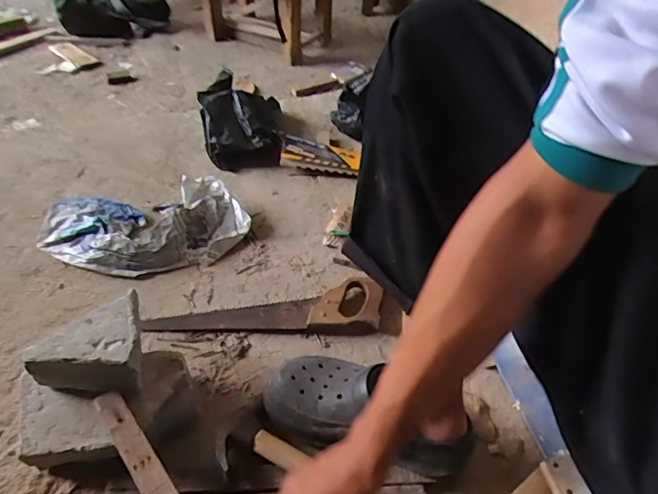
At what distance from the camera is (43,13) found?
4.804 ft

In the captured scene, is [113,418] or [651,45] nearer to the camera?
[651,45]

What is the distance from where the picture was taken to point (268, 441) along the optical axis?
628 mm

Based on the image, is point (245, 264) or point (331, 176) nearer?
point (245, 264)

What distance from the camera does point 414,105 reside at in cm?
41.5

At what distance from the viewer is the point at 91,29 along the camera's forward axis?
1.41 meters

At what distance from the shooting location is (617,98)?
0.26 metres

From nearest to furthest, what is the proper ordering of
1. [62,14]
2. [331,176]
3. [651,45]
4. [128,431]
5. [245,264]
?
[651,45] < [128,431] < [245,264] < [331,176] < [62,14]

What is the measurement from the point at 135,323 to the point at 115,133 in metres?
0.66

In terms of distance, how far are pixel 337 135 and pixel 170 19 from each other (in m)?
0.78

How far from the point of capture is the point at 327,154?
1050mm

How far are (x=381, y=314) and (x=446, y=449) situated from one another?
0.772ft

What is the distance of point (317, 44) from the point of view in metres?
1.56

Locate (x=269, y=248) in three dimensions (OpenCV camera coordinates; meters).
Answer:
(-0.108, 0.002, 0.906)

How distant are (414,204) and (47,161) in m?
0.88

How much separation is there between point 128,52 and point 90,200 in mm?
715

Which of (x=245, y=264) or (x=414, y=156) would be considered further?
(x=245, y=264)

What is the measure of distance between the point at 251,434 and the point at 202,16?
1.47 meters

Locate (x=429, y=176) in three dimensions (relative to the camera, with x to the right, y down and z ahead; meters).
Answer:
(0.094, -0.065, 0.461)

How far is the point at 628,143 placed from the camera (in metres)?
0.27

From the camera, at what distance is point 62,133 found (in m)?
1.08

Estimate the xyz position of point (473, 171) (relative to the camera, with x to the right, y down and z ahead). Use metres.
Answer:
(0.130, -0.068, 0.447)

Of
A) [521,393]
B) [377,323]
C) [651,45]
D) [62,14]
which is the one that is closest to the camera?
[651,45]
